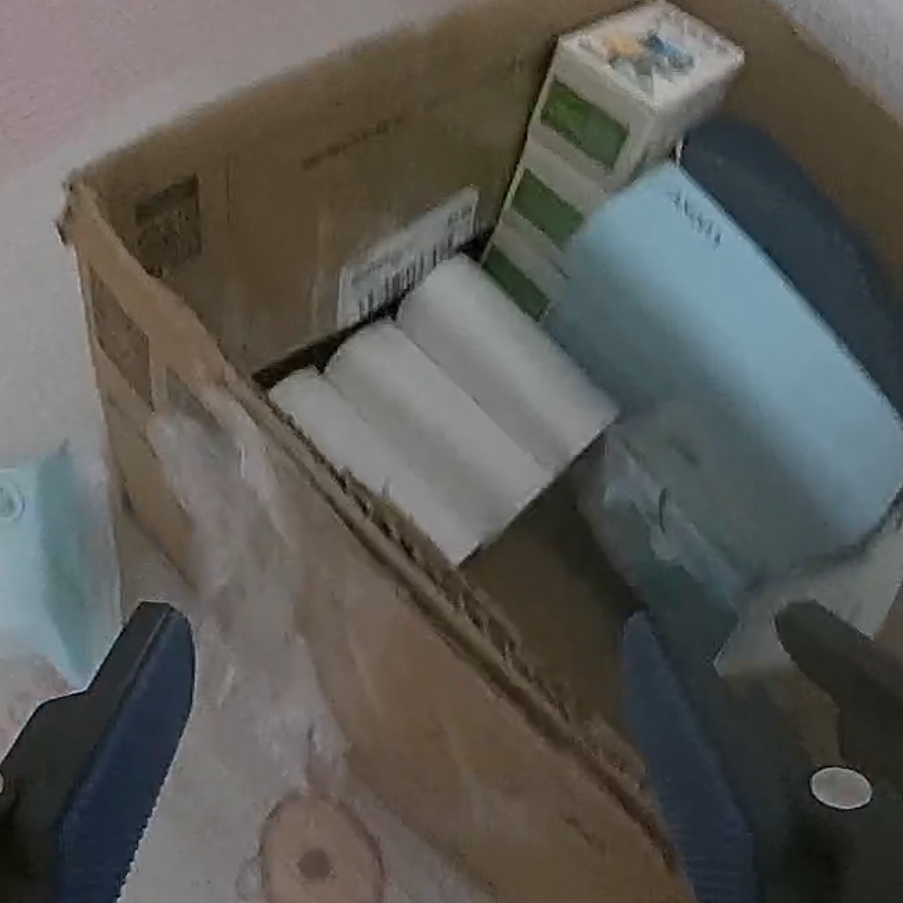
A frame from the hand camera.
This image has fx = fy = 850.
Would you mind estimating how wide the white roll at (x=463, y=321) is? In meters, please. Best guess: 0.04 m.
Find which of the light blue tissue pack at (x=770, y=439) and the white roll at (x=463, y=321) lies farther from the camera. The white roll, by depth.
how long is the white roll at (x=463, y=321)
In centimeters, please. My estimate is 9 cm.
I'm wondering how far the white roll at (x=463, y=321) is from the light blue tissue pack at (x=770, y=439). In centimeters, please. About 13 cm.
